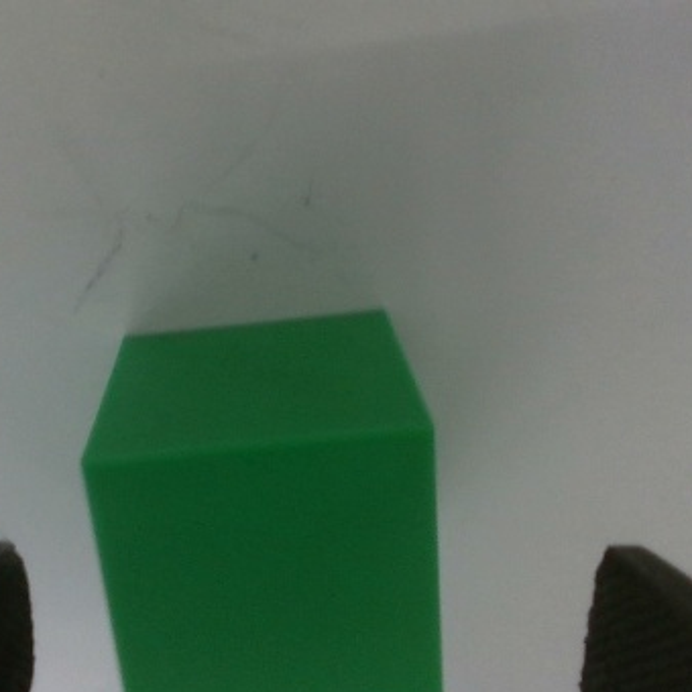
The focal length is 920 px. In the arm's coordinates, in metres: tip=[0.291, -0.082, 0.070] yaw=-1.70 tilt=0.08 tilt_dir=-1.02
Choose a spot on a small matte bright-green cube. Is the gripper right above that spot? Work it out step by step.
Small matte bright-green cube: at (263, 517)
Where the gripper would land: (298, 578)
Offset right in the picture: about -0.004 m
Offset up in the picture: about 0.011 m
Picture right, in the arm's axes = (cos(yaw), sin(yaw)) = (cos(-1.70), sin(-1.70)) = (-0.129, -0.992)
Picture up, in the arm's axes = (-sin(yaw), cos(yaw)) = (0.992, -0.129)
Move = offset right * picture right + offset up * picture up = -0.004 * (-0.129, -0.992) + 0.011 * (0.992, -0.129) = (0.011, 0.003) m
New position = tip + move = (0.291, -0.082) + (0.011, 0.003) = (0.302, -0.079) m
Distance to move = sqrt(0.011^2 + 0.003^2) = 0.011 m
Lined up (within 0.02 m)? 0.011 < 0.02, so yes
